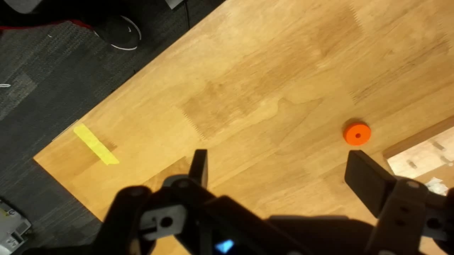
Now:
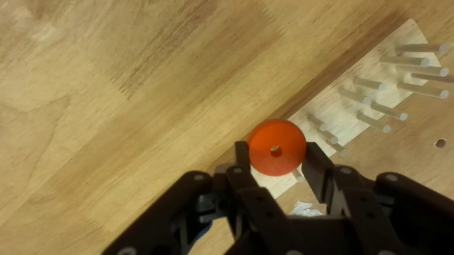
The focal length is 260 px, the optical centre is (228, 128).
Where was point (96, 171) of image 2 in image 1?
[319, 142]
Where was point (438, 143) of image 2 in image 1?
out of view
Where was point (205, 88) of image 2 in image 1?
[402, 103]
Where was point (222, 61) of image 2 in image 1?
[418, 90]
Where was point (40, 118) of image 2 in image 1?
[301, 108]
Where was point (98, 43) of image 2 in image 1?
[350, 72]
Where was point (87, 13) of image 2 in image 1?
[351, 56]
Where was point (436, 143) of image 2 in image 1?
out of view
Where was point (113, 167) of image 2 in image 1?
[330, 141]
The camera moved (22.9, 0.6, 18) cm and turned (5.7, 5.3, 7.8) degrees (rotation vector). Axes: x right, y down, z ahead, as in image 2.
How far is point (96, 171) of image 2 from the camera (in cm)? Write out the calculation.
Same point in image 1: (319, 142)
Lens distortion: small
Corrected for the turn = (319, 142) rotated by (-5.7, -5.3, -7.8) degrees = (296, 157)
Parallax in x = 296 − 96 = 200 px
Pixels from centre = 296 − 228 = 68 px
Depth = (focal length × move right − pixels from centre × move ahead) ÷ parallax = (260 × 22.9 − 68 × 18) ÷ 200 = (5954 − 1224) ÷ 200 = 4730 ÷ 200 = 23.6 cm
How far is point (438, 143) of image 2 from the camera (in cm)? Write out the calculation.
Same point in image 1: out of view, so can't triangulate
Depth by eye ≈ 24.9 cm
